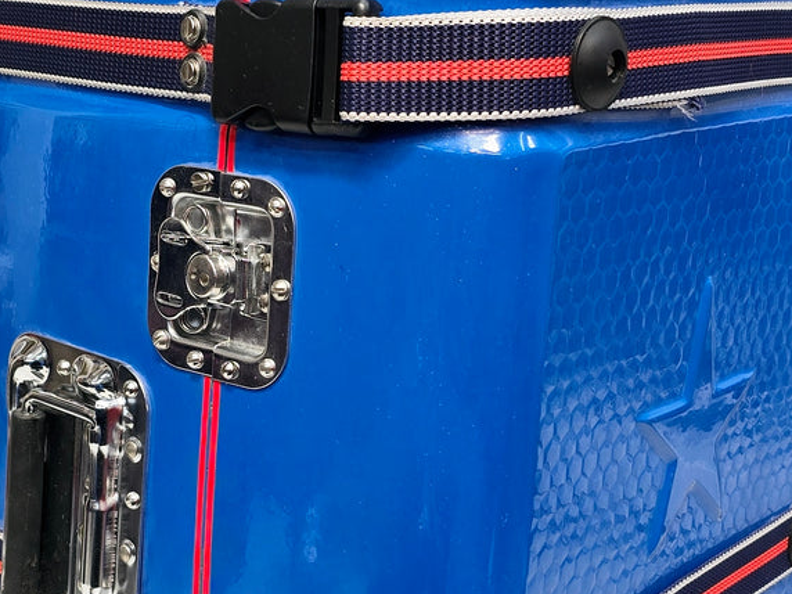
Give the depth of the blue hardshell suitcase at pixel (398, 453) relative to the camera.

73.6 cm.

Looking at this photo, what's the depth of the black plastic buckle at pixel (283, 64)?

72.5 cm.

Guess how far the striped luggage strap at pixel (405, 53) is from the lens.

70.7 cm.

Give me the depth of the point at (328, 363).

74.7 cm.

